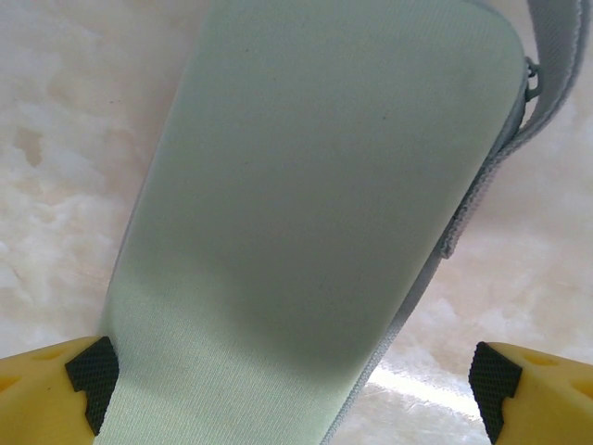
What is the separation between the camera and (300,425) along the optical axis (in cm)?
9.7

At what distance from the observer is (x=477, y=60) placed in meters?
0.078

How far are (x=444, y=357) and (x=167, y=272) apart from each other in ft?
0.355

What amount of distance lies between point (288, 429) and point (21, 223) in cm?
12.5

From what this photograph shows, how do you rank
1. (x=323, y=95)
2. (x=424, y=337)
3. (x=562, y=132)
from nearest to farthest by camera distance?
(x=323, y=95), (x=562, y=132), (x=424, y=337)

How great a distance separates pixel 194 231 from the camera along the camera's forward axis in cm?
9.0

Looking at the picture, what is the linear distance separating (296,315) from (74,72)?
0.366 ft

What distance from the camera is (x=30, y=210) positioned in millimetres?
138

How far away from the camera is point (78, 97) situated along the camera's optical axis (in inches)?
4.95

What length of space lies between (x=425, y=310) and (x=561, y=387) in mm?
67

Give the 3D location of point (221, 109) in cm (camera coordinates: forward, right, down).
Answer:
(8.4, -1.6, -2.7)

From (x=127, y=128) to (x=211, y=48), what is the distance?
0.195 feet

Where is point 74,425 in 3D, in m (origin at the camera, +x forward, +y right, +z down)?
(0.078, -0.047, 0.043)

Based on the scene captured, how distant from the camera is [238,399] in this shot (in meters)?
0.097

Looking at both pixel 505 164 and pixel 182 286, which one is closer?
pixel 182 286

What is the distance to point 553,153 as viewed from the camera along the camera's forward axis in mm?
117

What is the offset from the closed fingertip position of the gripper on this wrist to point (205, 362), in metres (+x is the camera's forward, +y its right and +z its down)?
(0.002, -0.023, 0.002)

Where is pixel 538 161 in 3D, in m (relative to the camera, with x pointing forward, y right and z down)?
(0.118, 0.081, -0.021)

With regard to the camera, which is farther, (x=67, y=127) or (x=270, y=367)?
(x=67, y=127)

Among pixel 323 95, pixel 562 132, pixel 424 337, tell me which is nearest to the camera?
pixel 323 95

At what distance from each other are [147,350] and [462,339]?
0.362 ft

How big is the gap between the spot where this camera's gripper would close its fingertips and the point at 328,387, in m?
0.012

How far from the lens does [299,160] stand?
85mm

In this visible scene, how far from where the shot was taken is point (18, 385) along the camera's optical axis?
0.067 meters

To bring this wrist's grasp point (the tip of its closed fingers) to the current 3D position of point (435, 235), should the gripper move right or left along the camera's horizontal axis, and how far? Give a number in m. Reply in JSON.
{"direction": "right", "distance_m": 0.033}

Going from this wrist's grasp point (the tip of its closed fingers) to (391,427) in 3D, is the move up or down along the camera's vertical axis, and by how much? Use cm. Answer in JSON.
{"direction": "down", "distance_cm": 4.8}
